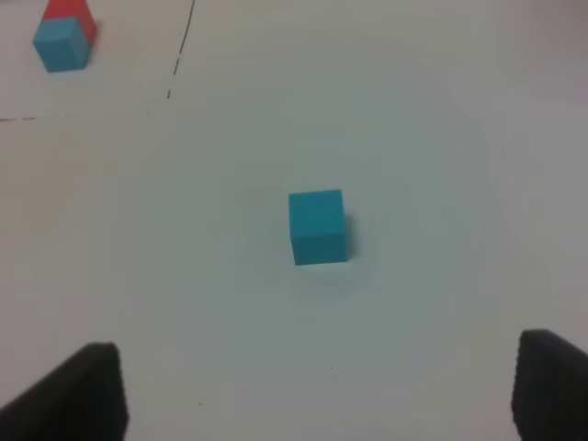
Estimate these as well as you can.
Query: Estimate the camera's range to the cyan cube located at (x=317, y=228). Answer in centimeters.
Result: 40.7 cm
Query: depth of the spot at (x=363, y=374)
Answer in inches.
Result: 14.9 in
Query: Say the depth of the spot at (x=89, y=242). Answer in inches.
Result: 18.3 in
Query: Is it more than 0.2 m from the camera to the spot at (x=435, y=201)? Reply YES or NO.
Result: YES
